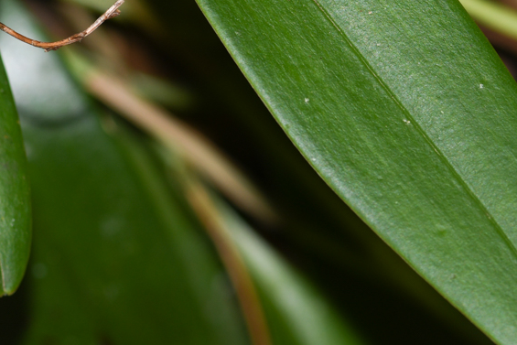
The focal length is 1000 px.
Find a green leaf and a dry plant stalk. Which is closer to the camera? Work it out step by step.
Green leaf: at (373, 71), depth ~ 9.1 cm
Dry plant stalk: at (181, 144), depth ~ 13.5 cm
Comparison: 9.1 < 13.5
Answer: green leaf
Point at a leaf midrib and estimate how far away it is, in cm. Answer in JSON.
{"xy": [372, 72], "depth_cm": 9.1}
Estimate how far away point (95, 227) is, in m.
0.13
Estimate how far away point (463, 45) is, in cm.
9.1
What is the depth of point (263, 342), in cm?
13.8
